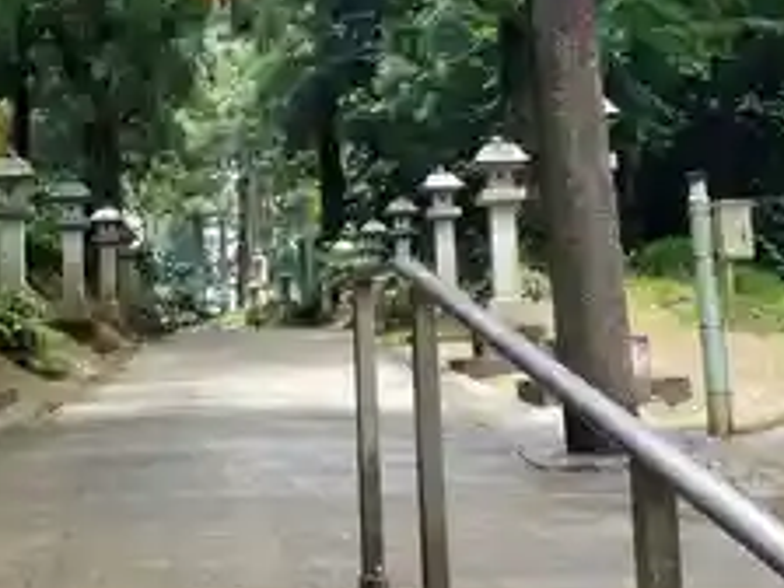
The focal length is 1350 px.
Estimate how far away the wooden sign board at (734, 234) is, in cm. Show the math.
Endpoints: (733, 199), (735, 262)
Actual size ≈ 32.1 cm
Size in the image = sqrt((735 - 733)^2 + (262 - 199)^2) = 63 px
Distance = focal length * actual size / size in the image = 1350 * 32.1 / 63 = 687.9 cm
